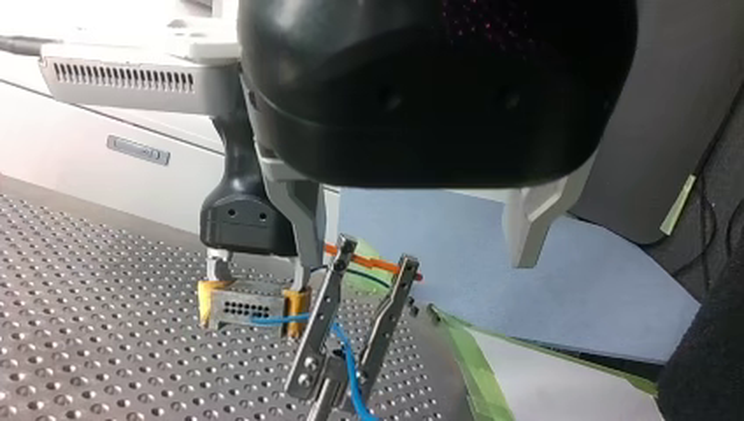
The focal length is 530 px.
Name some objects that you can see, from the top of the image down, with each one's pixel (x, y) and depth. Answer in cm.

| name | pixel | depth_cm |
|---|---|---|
| orange cable | [390, 267] | 19.6 |
| metal clamp stand | [318, 376] | 19.8 |

